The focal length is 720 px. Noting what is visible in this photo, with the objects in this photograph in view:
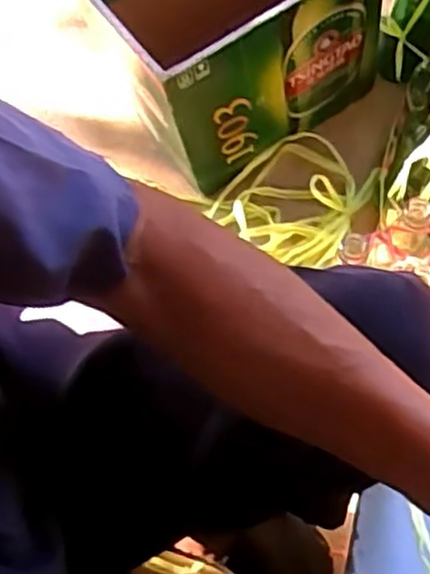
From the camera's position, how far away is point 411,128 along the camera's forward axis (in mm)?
759

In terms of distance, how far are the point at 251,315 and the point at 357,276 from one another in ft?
0.311

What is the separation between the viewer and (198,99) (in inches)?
29.56

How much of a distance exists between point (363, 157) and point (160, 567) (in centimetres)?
54.8

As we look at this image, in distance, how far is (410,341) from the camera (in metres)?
0.399

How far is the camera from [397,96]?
923 mm

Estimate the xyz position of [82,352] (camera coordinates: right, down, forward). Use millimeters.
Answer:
(-76, 38, 447)

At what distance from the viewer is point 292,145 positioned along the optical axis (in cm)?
92.3

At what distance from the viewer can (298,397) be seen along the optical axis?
0.356 m

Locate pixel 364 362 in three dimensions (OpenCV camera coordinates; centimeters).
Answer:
(7.2, 3.6, 33.9)

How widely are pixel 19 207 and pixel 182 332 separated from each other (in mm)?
104

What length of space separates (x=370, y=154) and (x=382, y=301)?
56.1 cm

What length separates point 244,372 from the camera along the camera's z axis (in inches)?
14.42

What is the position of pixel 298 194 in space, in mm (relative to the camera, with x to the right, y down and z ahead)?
(108, -119, 911)

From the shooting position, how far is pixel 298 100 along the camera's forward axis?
0.857 meters

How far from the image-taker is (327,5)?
2.388ft
